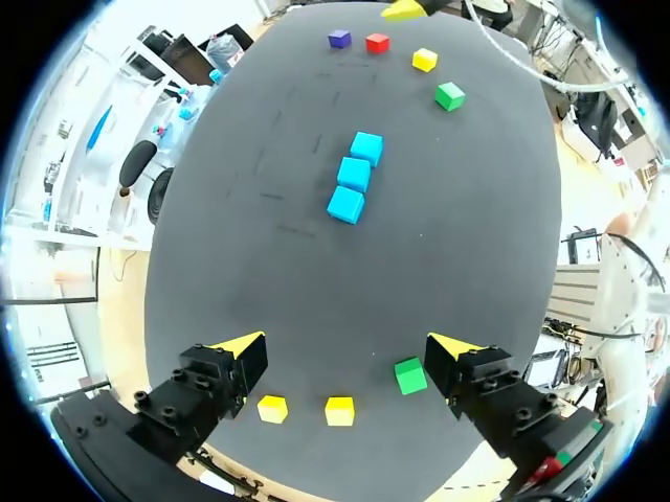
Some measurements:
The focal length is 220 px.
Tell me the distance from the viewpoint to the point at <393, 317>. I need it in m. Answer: about 0.244 m
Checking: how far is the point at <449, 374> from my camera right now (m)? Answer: about 0.069 m
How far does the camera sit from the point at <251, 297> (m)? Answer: about 0.272 m
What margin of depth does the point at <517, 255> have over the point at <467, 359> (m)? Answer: about 0.159 m
